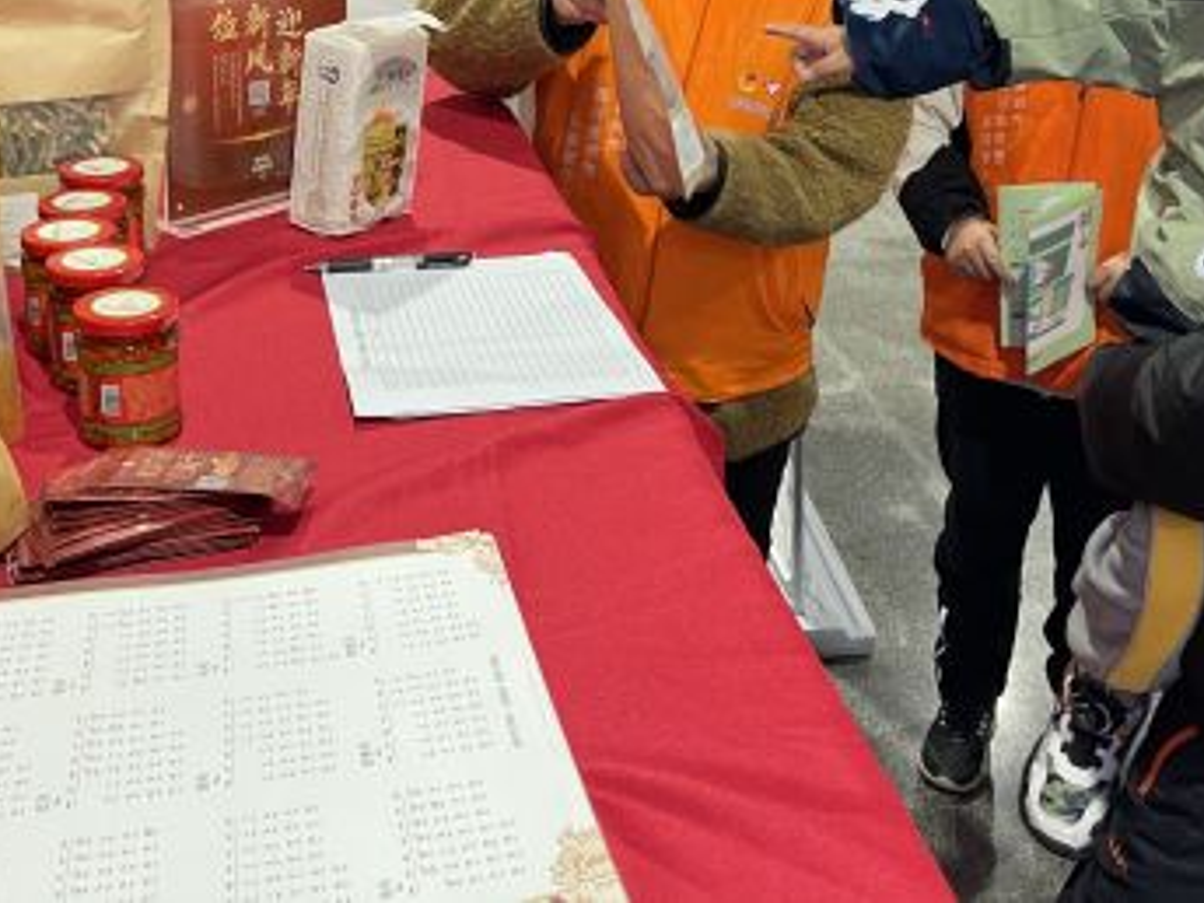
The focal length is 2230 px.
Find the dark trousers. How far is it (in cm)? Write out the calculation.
Location: (999, 523)
Endpoints: (988, 705), (1016, 386)
Size in the image = sqrt((1016 - 988)^2 + (705 - 386)^2) = 320 px
Physical size ≈ 40.3 cm
Depth = focal length * physical size / size in the image = 2230 * 40.3 / 320 = 280.8 cm
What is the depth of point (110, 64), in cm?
214.5
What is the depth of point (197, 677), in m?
1.564
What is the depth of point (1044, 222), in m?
2.432
